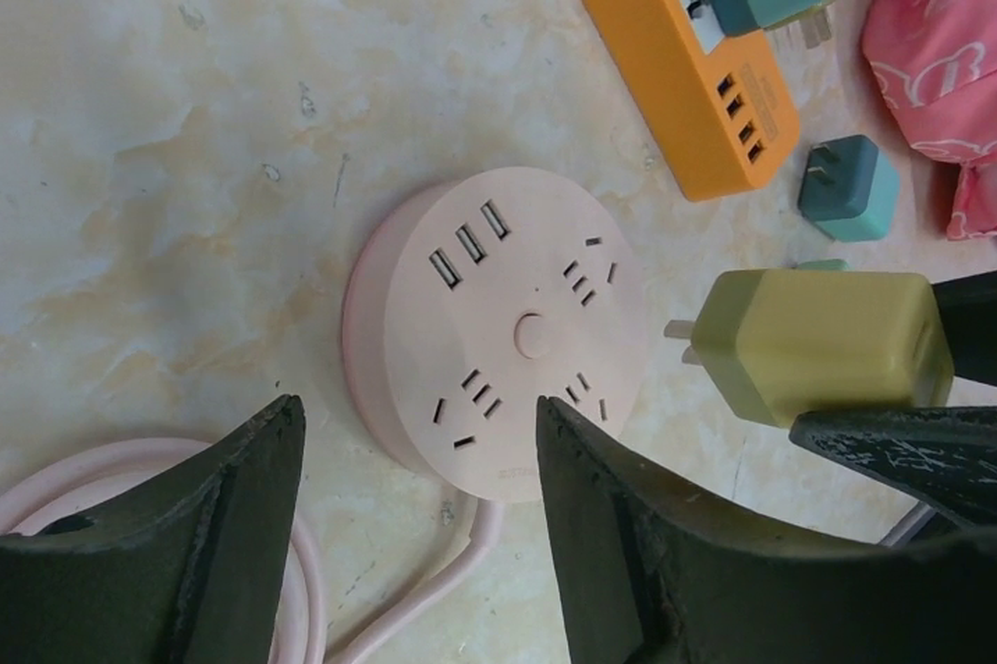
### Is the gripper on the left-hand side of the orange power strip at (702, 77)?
Yes

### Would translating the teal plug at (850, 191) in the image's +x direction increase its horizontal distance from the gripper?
Yes

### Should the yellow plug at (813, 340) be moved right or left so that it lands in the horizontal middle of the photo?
Left

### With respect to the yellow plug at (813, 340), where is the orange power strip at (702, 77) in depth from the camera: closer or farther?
Farther

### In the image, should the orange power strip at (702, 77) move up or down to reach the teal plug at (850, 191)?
Down

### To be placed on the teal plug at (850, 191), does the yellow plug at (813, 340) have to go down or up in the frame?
Up

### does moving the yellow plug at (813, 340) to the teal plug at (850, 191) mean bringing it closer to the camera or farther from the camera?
Farther

